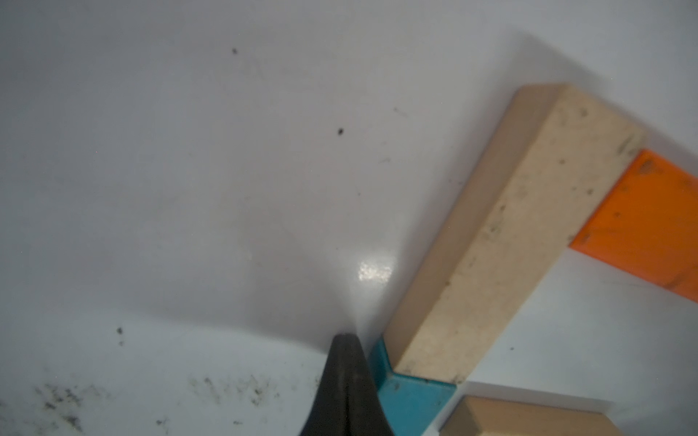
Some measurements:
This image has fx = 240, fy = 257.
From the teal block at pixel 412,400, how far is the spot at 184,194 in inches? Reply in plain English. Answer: The straight-line distance between the teal block at pixel 412,400 and the spot at 184,194 is 3.9 inches.
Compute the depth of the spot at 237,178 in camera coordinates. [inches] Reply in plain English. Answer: In camera coordinates, the spot at 237,178 has a depth of 2.6 inches.
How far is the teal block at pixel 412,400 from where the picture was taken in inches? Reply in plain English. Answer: Relative to the camera, the teal block at pixel 412,400 sits at a depth of 3.5 inches.
